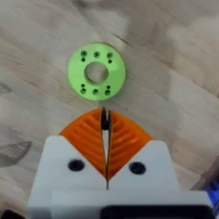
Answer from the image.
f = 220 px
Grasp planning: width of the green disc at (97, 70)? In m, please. 0.089 m
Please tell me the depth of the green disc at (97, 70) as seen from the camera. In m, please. 0.358 m
